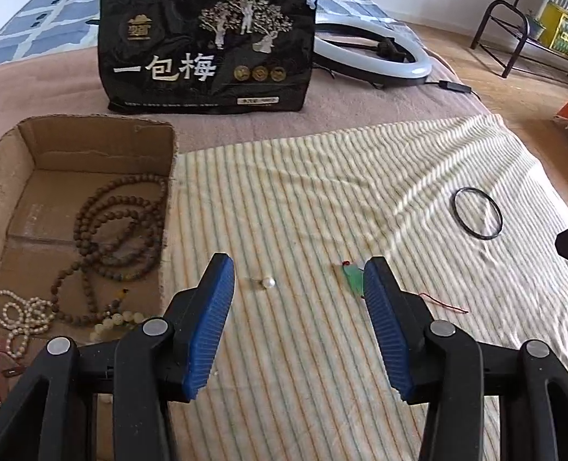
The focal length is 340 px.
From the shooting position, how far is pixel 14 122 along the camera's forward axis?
299 millimetres

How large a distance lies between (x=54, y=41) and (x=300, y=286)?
1.917 ft

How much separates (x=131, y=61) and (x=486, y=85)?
158.9 cm

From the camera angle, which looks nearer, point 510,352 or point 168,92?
point 510,352

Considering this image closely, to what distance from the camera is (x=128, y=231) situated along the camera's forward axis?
24.4cm

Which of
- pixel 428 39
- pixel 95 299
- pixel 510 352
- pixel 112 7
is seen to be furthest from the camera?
pixel 428 39

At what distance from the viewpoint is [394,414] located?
208mm

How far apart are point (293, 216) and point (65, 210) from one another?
202 mm

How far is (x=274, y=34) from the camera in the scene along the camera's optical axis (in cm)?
30.8

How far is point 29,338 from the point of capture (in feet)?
0.607

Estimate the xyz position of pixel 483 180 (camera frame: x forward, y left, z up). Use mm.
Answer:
(360, -245, 55)

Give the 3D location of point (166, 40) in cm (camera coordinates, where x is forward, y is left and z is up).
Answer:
(29.0, 12.4, 19.0)

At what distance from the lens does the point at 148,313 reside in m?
0.218

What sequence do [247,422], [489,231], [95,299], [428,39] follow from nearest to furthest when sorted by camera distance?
[247,422] → [95,299] → [489,231] → [428,39]

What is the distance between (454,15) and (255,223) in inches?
83.75

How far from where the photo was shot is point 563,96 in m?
1.522

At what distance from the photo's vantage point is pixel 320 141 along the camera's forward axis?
348 mm

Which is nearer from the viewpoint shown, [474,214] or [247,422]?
[247,422]

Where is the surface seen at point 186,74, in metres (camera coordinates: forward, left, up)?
(0.317, 0.105, 0.161)

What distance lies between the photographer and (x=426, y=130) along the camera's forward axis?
0.399m

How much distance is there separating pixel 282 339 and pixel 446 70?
1.930 ft

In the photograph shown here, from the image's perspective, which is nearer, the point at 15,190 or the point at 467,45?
the point at 15,190

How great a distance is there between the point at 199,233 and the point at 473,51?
6.575 feet
